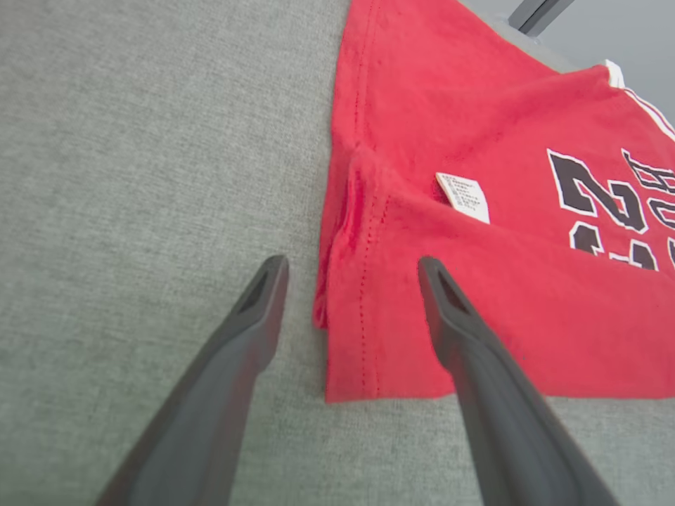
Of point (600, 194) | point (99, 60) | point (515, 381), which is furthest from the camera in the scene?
point (600, 194)

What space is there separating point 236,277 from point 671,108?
2.797ft

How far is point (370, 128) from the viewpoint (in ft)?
0.541

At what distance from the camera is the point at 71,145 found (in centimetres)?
12.7

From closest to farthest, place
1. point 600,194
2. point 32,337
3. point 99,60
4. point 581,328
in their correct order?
point 32,337, point 99,60, point 581,328, point 600,194

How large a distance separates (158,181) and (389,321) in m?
0.102

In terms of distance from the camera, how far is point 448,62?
0.671 ft

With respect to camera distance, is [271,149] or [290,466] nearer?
[290,466]

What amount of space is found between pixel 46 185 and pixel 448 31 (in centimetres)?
23.4

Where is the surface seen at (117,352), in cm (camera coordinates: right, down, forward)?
(-6.9, 3.1, 11.3)

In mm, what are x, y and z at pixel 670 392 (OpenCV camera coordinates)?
(183, 78, 172)

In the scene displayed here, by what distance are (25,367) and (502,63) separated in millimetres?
291

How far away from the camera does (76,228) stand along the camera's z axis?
12.0 cm

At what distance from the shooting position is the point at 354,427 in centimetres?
12.5

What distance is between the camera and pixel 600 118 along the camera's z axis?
241 millimetres

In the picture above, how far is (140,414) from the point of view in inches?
4.34

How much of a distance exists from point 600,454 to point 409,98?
19.9cm

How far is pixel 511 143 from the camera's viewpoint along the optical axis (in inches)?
7.72

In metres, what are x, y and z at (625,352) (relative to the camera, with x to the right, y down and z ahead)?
(0.150, 0.052, 0.168)

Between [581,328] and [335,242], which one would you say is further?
[581,328]

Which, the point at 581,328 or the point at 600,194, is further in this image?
the point at 600,194

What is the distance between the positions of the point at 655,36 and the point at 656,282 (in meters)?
0.565

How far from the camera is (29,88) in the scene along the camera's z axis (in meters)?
0.129
